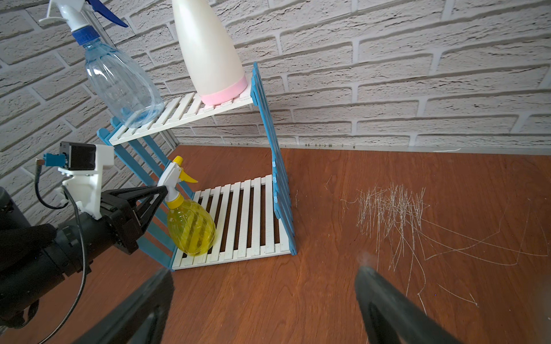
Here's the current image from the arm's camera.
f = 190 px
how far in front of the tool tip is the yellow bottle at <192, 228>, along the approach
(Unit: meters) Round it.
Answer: 0.24 m
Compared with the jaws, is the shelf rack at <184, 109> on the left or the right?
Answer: Left
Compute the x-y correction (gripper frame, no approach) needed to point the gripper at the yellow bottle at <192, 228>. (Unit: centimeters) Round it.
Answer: Left by 15 cm and down by 20 cm
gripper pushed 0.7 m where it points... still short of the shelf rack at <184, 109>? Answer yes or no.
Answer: No
